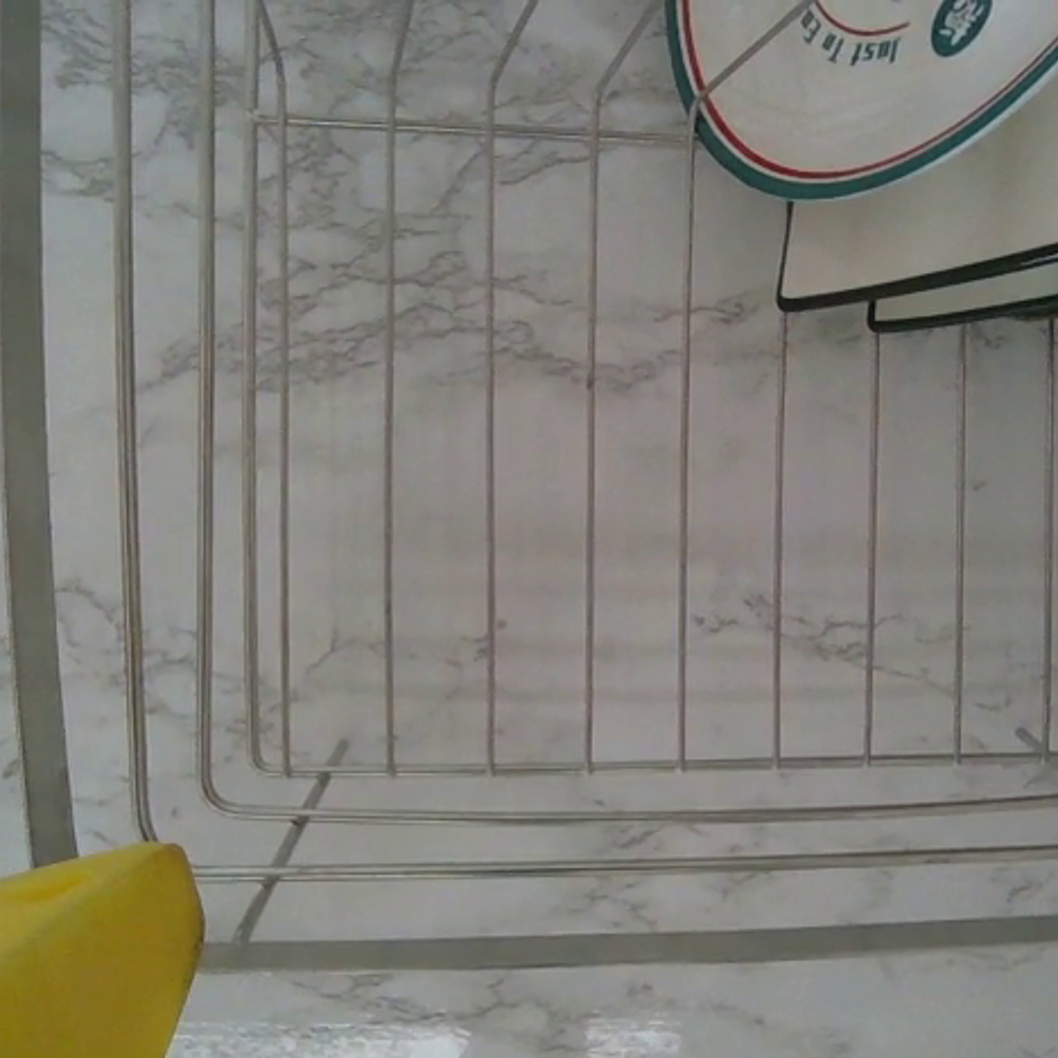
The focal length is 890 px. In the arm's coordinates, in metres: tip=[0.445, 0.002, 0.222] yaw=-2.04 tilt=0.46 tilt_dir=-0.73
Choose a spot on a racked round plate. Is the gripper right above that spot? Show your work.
Racked round plate: at (869, 89)
Spot straight below the gripper: (567, 665)
Gap right in the image ≈ 0.073 m
Gap up in the image ≈ 0.156 m
Image right, in the arm's axes = (cos(yaw), sin(yaw)) = (cos(-2.04), sin(-2.04)) = (-0.452, -0.892)
Image up, in the arm's axes = (-sin(yaw), cos(yaw)) = (0.892, -0.452)
Move = gap right × image right + gap up × image up = 0.073 × (-0.452, -0.892) + 0.156 × (0.892, -0.452) = (0.106, -0.136) m
Goal = tip + move = (0.445, 0.002) + (0.106, -0.136) = (0.551, -0.134) m
Distance to move = √(0.106² + (-0.136)²) = 0.172 m
Lined up (within 0.02 m)? 0.172 ≥ 0.02, so no
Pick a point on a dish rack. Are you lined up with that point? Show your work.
Dish rack: at (959, 762)
Spot straight below the gripper: (567, 665)
Gap right in the image ≈ 0.136 m
Gap up in the image ≈ -0.036 m
Image right, in the arm's axes = (cos(yaw), sin(yaw)) = (cos(-2.04), sin(-2.04)) = (-0.452, -0.892)
Image up, in the arm's axes = (-sin(yaw), cos(yaw)) = (0.892, -0.452)
Move = gap right × image right + gap up × image up = 0.136 × (-0.452, -0.892) + (-0.036) × (0.892, -0.452) = (-0.094, -0.105) m
Goal = tip + move = (0.445, 0.002) + (-0.094, -0.105) = (0.351, -0.103) m
Distance to move = √((-0.094)² + (-0.105)²) = 0.141 m
Lined up (within 0.02 m)? 0.141 ≥ 0.02, so no
